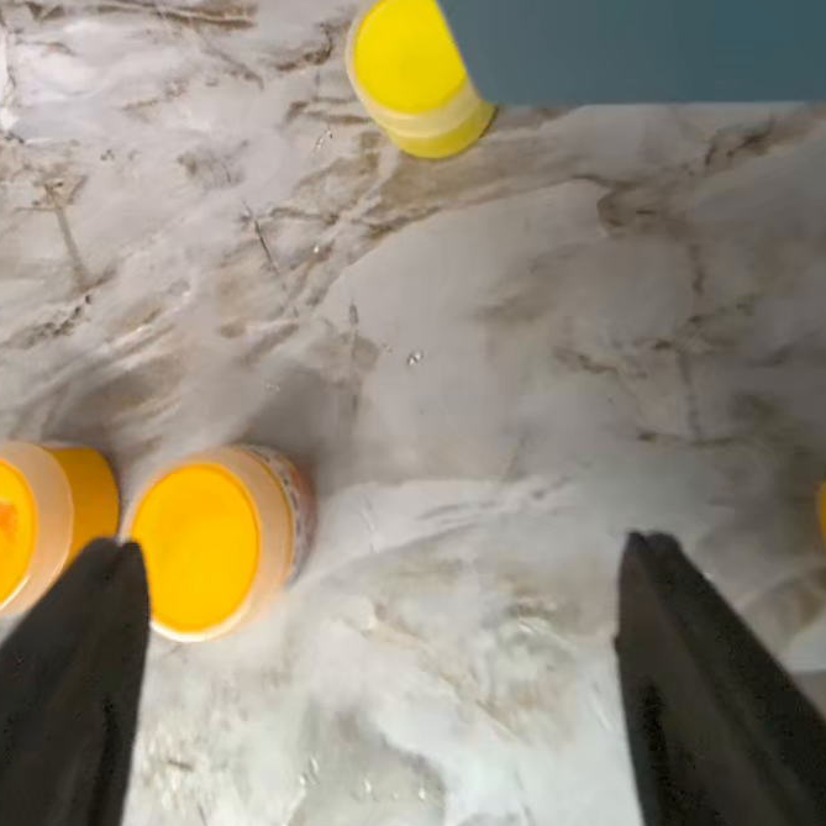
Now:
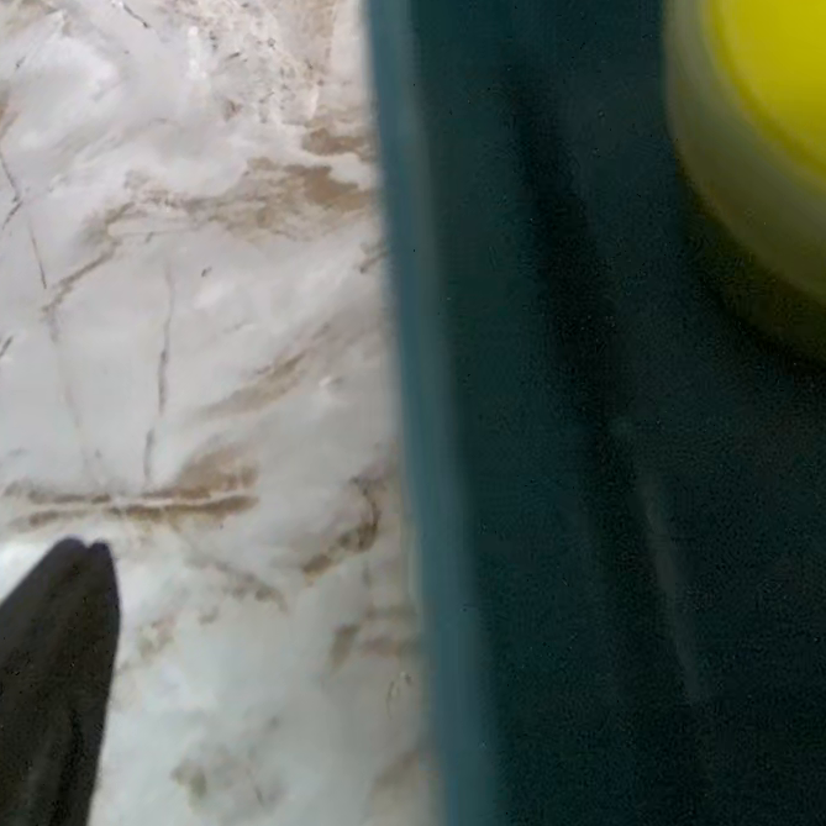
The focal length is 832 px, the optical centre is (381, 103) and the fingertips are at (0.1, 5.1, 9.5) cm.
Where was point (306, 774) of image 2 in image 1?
[260, 172]
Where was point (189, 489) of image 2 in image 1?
[210, 10]
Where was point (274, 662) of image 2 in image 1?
[250, 113]
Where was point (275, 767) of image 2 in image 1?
[241, 165]
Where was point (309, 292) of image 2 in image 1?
out of view
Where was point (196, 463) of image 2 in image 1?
out of view
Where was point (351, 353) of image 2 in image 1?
out of view
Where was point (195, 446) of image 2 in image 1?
out of view
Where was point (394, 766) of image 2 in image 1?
[313, 176]
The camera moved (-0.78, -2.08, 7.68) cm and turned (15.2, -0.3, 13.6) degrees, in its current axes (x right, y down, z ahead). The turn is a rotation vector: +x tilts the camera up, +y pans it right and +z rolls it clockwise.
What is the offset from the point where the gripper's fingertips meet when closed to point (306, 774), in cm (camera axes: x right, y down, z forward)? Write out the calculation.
Match in image 1: (260, 172)
Lens distortion: small, but non-square pixels can throw off triangulation
Depth ≈ 13.8 cm
Right of the camera ≈ -1.2 cm
Down from the camera ≈ 10.4 cm
From the fingertips = (right, down, depth) − fingertips = (-1.2, 10.4, 13.8) − (0.1, 5.1, 9.5) = (-1.3, 5.3, 4.3) cm
Between the fingers? no
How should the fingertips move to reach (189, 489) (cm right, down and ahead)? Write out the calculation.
Match in image 1: (210, 10)
Lens distortion: small, but non-square pixels can throw off triangulation
Depth ≈ 16.7 cm
Right of the camera ≈ -3.8 cm
Down from the camera ≈ 7.2 cm
From the fingertips = (right, down, depth) − fingertips = (-3.8, 7.2, 16.7) − (0.1, 5.1, 9.5) = (-3.9, 2.1, 7.2) cm
Between the fingers? no
